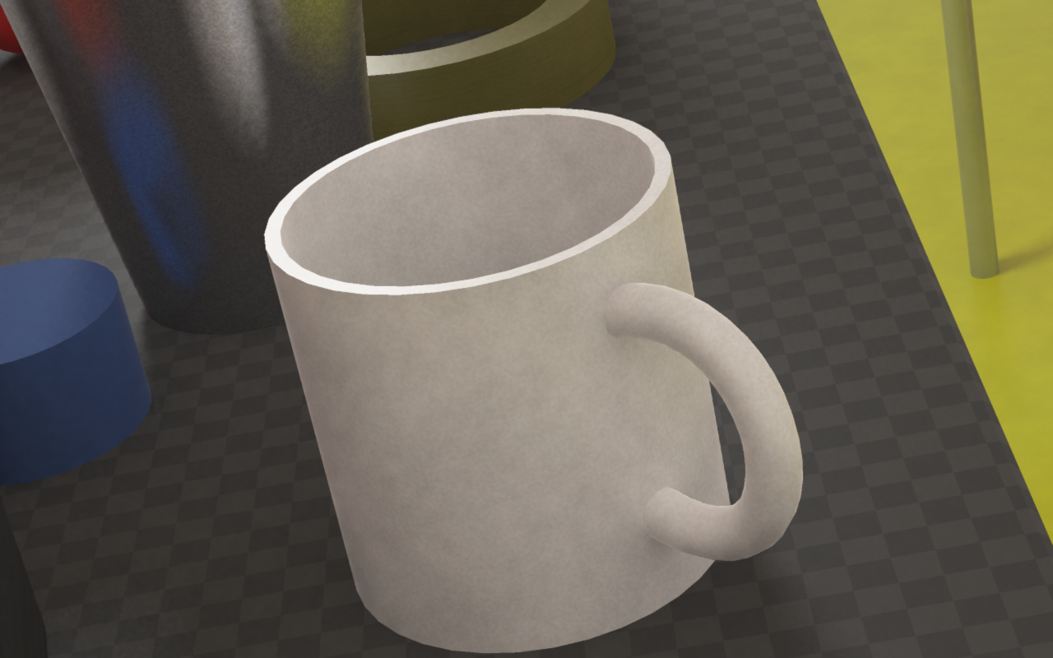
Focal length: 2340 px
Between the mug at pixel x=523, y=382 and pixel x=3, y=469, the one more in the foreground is the mug at pixel x=523, y=382.
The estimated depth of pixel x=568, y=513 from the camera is 0.427 metres.
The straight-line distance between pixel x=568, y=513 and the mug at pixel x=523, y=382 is 0.029 metres.
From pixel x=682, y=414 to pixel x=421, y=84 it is 0.238 metres.
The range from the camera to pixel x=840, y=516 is 0.460 metres.
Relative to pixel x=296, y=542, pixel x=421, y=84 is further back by 0.163 metres.
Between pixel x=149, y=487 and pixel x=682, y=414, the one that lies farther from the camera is pixel x=149, y=487.
